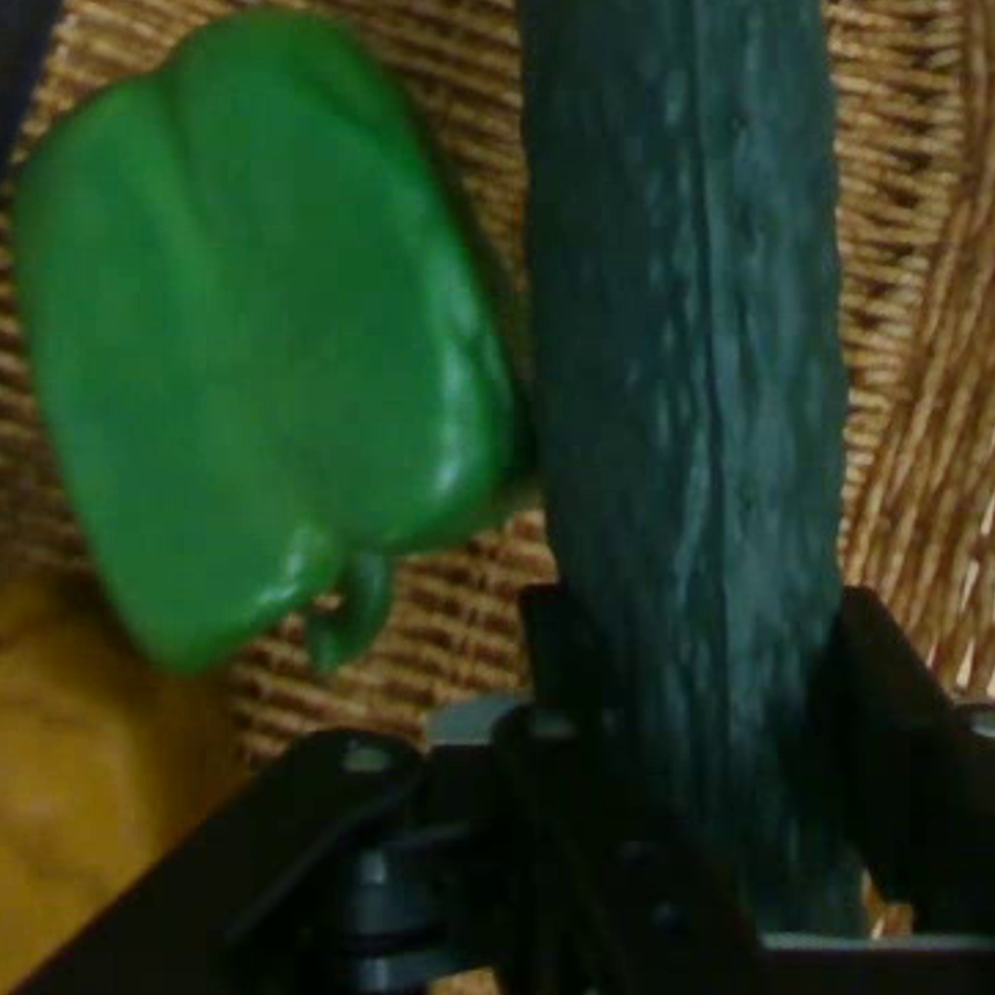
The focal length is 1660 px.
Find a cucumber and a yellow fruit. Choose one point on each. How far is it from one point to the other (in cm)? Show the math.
Cucumber: at (680, 97), depth ≈ 15.5 cm
Yellow fruit: at (26, 765), depth ≈ 21.8 cm
Offset across the image ≈ 10.8 cm
Depth offset = 21.8 - 15.5 = 6.3 cm
Total distance = √(offset across the image² + depth offset²) = √(10.8² + 6.3²) = 12.5 cm
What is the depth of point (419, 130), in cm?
22.4
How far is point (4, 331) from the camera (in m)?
0.274
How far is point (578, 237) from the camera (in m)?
0.160
